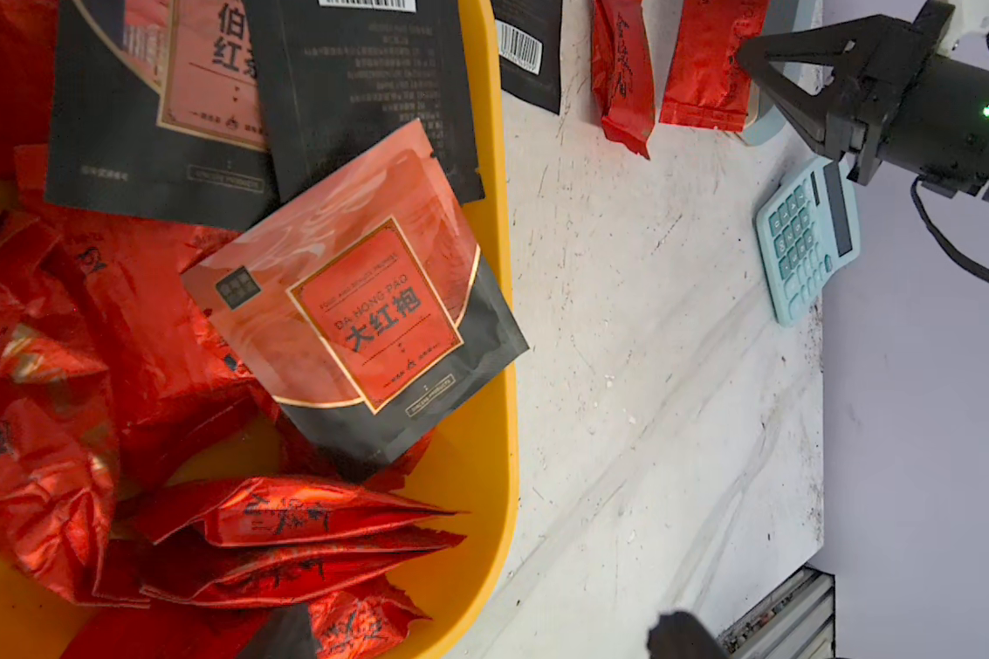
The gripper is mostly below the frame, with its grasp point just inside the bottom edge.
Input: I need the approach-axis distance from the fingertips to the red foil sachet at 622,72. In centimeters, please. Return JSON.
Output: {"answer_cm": 31.2}
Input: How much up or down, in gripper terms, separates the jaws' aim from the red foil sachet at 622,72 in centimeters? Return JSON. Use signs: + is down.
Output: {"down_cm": -4.8}
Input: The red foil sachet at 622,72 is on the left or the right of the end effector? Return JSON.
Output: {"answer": "right"}
